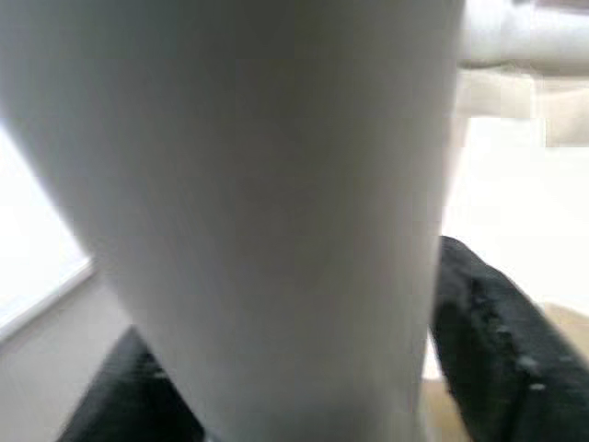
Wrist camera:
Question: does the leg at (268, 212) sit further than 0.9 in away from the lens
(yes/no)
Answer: yes

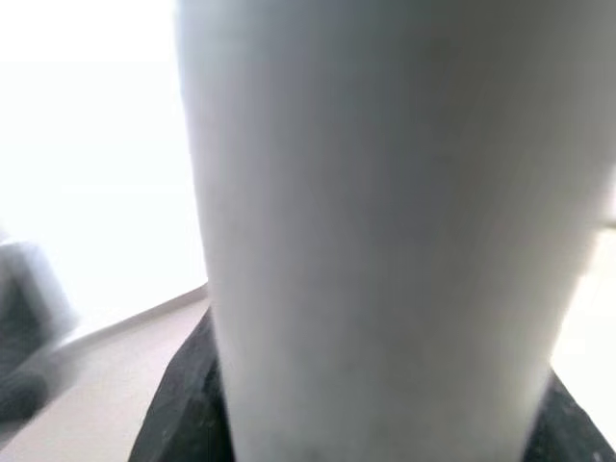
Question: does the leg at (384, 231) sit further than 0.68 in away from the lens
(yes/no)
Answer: yes

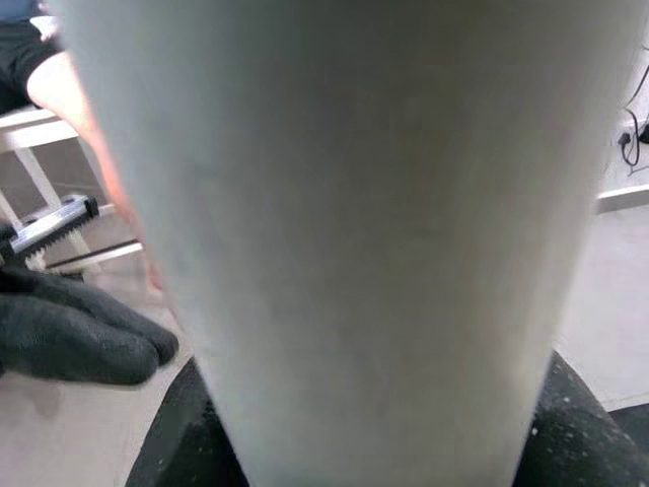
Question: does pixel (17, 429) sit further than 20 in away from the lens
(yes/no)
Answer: yes

